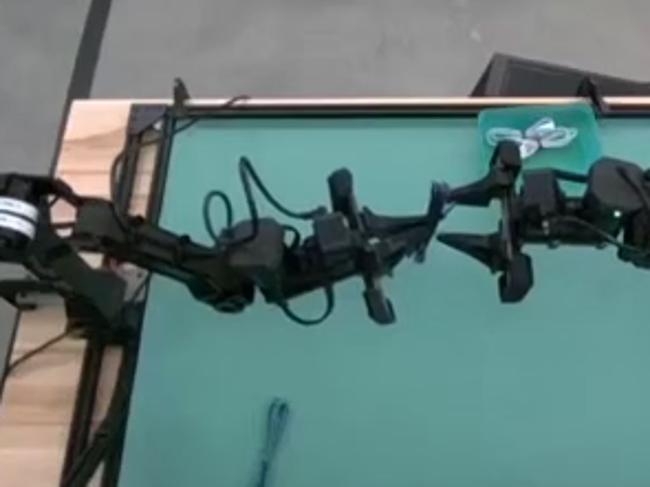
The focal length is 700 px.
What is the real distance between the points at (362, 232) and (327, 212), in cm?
7.2
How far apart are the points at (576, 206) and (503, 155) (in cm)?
10.0
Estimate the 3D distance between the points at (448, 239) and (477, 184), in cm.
7.4
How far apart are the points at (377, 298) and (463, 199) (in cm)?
15.1
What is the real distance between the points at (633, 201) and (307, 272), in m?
0.366
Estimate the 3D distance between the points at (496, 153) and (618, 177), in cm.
15.7
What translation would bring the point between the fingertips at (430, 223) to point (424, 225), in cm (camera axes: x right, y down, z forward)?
-0.8, 0.2, -0.6
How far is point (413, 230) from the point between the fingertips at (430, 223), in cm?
2.3
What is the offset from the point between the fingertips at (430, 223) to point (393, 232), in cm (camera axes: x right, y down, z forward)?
-4.4, 1.1, 1.1
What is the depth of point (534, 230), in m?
0.763
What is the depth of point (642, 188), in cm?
73.2
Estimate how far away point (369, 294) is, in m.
0.775
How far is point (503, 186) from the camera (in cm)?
80.1
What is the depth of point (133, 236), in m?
0.729
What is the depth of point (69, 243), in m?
0.693
